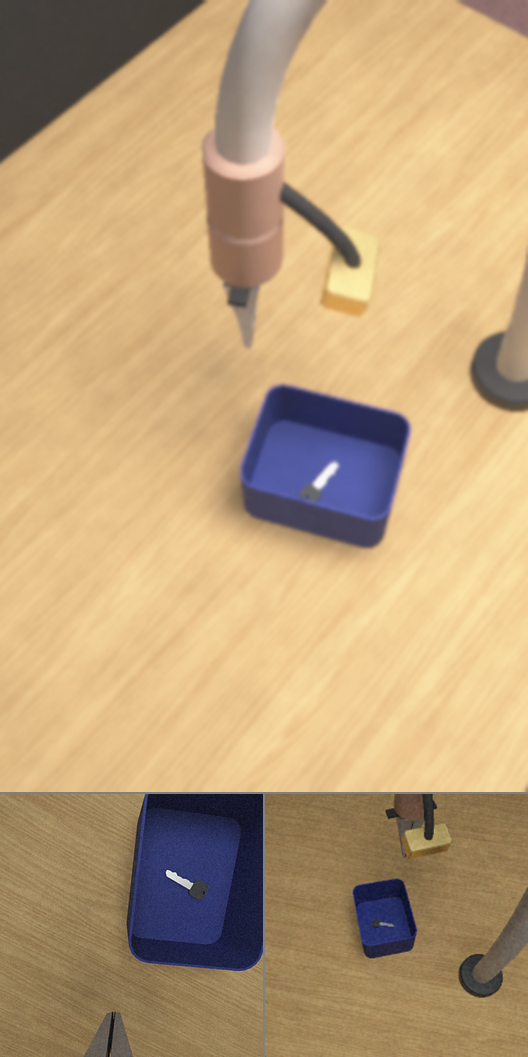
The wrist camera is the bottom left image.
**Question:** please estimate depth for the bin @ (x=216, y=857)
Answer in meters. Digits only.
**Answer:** 0.239

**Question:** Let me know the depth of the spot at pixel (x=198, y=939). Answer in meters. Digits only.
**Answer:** 0.257

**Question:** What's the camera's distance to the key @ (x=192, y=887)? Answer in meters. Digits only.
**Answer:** 0.241

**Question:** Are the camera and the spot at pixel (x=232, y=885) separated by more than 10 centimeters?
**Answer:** yes

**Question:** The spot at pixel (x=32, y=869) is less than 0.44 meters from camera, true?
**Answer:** yes

